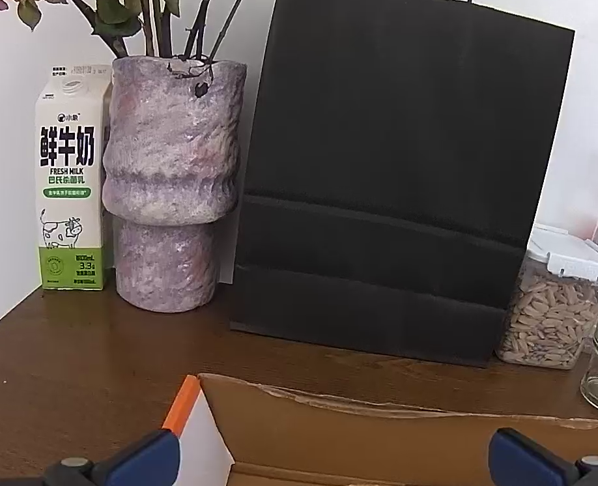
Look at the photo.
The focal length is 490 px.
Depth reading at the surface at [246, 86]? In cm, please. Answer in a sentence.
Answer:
Seen from the camera, the surface at [246, 86] lies at a depth of 47.7cm.
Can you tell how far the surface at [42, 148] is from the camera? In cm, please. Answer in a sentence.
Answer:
The camera sees the surface at [42, 148] at a depth of 43.6cm.
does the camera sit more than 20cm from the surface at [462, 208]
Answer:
yes
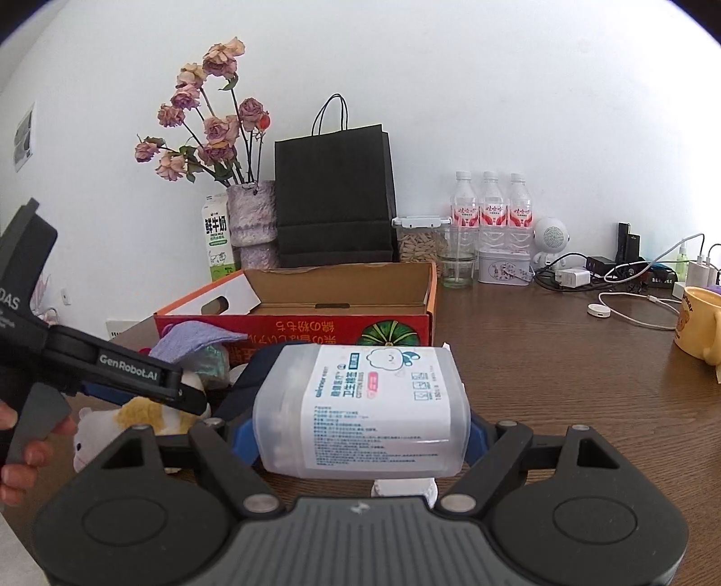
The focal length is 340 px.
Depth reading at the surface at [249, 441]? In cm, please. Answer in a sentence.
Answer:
Seen from the camera, the surface at [249, 441] lies at a depth of 10.9cm.
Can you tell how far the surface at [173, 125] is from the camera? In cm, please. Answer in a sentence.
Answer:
The camera sees the surface at [173, 125] at a depth of 60.1cm.
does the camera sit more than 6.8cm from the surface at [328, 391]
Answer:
yes
